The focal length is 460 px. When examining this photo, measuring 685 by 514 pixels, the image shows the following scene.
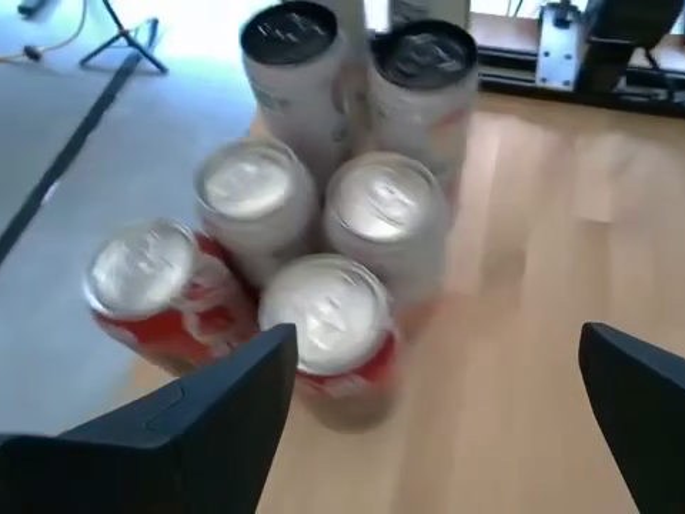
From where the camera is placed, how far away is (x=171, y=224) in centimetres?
23.3

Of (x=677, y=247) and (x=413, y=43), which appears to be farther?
(x=677, y=247)

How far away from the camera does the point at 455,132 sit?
24.6 centimetres

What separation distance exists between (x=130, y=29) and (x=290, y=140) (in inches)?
89.50

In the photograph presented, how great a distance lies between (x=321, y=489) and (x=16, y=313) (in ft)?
4.592

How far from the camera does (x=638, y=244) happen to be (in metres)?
0.485

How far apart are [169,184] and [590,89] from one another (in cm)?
140.8

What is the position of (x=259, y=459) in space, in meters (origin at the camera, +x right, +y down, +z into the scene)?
(-0.016, 0.038, 0.089)

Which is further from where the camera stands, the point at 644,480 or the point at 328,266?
the point at 328,266

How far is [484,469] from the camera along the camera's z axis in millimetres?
398

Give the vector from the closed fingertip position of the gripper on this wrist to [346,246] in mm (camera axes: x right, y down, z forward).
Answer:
(-19, -25, 118)

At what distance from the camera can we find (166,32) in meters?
2.119

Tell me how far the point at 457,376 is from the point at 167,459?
0.414 metres

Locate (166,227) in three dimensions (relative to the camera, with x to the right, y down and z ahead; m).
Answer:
(-0.084, -0.014, 0.233)

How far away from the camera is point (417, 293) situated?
25.5cm

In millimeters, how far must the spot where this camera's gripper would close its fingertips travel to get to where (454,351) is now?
365

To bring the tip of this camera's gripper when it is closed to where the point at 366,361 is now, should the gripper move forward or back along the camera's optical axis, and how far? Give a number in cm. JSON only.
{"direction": "forward", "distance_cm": 8.8}

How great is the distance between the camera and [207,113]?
71.70 inches

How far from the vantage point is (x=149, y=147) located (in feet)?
5.772

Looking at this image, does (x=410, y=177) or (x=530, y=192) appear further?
(x=530, y=192)

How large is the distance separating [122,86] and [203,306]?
2036 mm

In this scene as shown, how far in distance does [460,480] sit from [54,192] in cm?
174.2

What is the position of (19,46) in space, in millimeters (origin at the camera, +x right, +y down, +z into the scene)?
(-1400, -918, 2168)

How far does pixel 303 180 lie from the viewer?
244mm

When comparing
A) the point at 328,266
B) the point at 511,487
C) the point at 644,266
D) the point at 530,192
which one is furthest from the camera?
the point at 530,192

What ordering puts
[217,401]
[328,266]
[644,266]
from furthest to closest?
[644,266]
[328,266]
[217,401]

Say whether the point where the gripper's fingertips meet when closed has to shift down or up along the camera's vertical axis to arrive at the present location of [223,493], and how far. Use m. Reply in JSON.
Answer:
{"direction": "down", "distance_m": 0.018}
